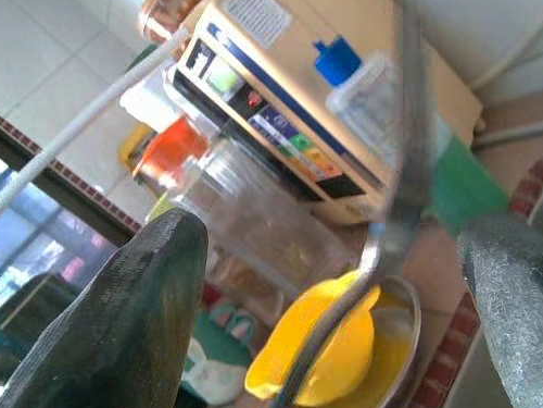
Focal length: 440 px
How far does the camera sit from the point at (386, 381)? 33.0 cm
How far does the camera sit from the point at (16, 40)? 89.9 cm
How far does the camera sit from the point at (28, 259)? 96.9 cm
